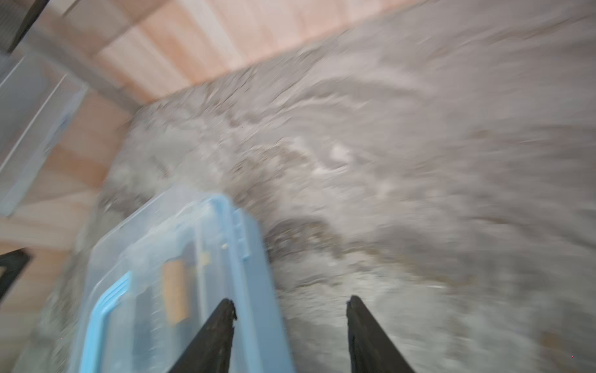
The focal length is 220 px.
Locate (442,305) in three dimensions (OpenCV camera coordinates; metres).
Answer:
(0.117, 0.091, 0.186)

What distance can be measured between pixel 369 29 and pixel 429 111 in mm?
177

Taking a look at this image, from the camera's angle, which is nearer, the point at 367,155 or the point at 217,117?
the point at 367,155

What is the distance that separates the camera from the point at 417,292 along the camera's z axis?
19.5 centimetres

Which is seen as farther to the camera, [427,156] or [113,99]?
[113,99]

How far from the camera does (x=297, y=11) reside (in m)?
0.39

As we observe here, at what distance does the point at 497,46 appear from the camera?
0.25 metres

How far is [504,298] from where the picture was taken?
17.3 centimetres

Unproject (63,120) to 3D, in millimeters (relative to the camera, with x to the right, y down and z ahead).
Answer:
(-567, -149, 494)

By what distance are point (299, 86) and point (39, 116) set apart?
59.6 centimetres

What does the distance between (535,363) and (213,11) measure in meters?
0.59

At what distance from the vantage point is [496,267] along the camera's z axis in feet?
0.59

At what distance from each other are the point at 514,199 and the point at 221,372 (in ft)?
0.79

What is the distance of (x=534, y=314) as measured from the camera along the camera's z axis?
0.538 ft

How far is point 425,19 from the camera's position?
0.30 metres

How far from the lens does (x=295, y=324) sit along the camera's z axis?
22.7 cm

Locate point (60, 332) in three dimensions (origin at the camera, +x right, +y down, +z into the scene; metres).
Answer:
(-0.482, 0.278, 0.413)

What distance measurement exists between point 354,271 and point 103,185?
70.7 centimetres

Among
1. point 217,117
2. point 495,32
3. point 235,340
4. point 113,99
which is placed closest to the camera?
point 235,340

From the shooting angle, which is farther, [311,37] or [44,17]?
[44,17]

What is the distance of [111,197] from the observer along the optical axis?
52.8 cm

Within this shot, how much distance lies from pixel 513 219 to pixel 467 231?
0.105 feet

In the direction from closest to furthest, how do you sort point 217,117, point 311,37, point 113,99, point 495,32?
point 495,32 → point 311,37 → point 217,117 → point 113,99
